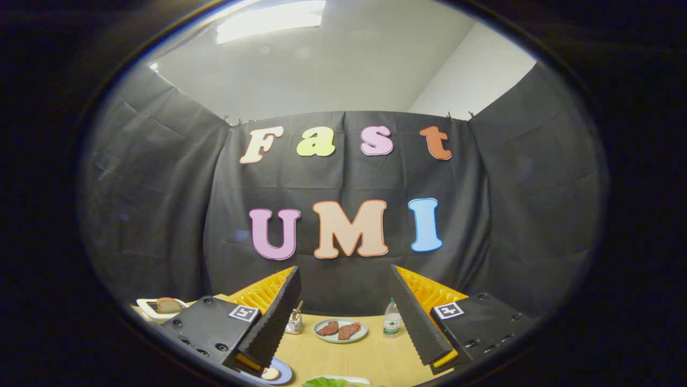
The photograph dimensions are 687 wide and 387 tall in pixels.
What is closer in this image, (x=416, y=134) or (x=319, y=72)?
(x=416, y=134)

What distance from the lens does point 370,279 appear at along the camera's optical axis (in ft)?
2.474

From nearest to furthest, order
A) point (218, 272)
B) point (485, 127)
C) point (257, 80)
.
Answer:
point (218, 272)
point (485, 127)
point (257, 80)

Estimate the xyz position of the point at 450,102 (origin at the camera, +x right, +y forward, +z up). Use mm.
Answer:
(991, 1239, 1093)

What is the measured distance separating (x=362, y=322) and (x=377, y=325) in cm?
8.1

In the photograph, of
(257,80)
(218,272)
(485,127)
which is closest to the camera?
(218,272)

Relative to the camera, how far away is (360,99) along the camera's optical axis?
2.006 m

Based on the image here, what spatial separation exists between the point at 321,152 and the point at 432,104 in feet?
5.223

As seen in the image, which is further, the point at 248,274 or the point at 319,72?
the point at 319,72

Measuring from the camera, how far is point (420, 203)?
861 millimetres

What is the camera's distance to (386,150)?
946 mm

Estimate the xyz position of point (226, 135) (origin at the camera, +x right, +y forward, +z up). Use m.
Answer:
(-0.891, 0.982, 0.544)

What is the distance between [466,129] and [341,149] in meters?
0.936

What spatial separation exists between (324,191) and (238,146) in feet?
2.316

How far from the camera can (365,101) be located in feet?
6.721

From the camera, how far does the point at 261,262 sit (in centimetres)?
76.6

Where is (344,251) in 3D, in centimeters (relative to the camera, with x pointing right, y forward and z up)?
(-1.8, 78.9, -27.1)

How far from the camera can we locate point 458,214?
2.747 feet

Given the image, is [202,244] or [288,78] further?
[288,78]

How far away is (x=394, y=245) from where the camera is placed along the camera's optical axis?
0.803 metres

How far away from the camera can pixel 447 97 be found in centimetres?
125.9

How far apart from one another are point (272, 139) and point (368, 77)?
158.6cm

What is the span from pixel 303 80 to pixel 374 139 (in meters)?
1.579
